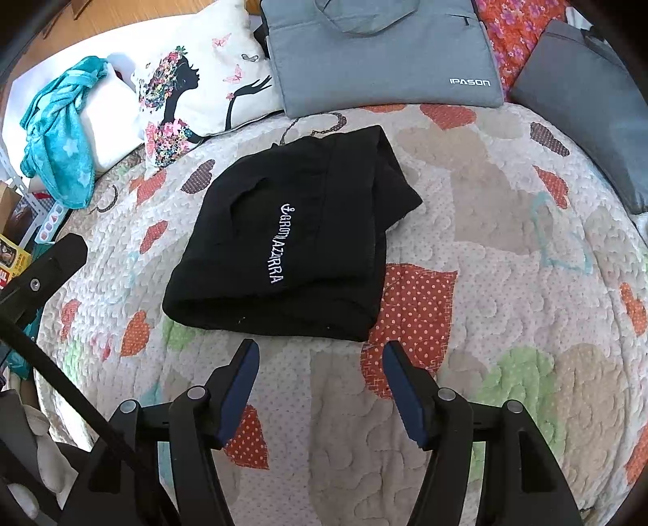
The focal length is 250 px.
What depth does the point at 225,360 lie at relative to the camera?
174 mm

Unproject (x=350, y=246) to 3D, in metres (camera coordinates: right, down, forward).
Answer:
(0.018, -0.019, 0.150)

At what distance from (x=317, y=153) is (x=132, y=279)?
29.7 cm

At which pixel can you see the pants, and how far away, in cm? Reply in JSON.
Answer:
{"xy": [292, 239], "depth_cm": 15.9}

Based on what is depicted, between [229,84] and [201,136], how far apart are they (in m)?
0.117

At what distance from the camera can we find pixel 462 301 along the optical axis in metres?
0.149

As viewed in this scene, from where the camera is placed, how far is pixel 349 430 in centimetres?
12.6

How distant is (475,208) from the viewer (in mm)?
184

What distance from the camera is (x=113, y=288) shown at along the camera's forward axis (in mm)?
286

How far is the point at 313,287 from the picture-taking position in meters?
0.152

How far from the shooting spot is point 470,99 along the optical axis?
259 millimetres

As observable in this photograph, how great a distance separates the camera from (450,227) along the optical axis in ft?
0.593

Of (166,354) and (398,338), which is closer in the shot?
(398,338)

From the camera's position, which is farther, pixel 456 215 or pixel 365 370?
pixel 456 215

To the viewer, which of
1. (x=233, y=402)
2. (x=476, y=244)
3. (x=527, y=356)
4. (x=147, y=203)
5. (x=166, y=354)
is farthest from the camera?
(x=147, y=203)

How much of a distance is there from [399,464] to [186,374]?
6.88 inches

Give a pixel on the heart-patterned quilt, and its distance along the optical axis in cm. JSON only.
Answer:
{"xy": [506, 283], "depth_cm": 14.5}

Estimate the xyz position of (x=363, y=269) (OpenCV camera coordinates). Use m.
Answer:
(0.025, -0.005, 0.145)
